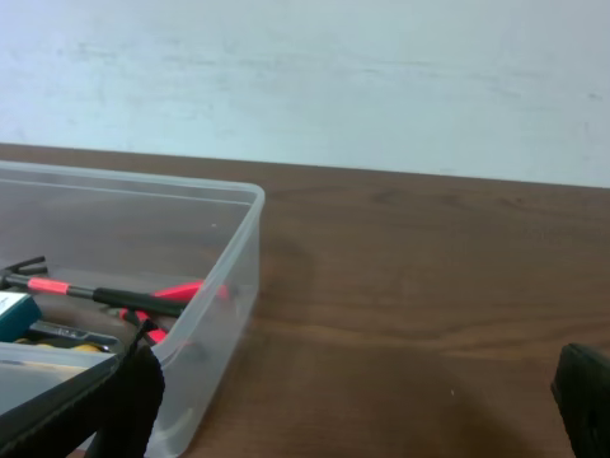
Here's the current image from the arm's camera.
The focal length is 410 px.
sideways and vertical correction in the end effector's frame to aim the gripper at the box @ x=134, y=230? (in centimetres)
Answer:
left: 19.2 centimetres, then down: 7.9 centimetres
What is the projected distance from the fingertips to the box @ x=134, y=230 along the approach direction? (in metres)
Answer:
0.248 metres
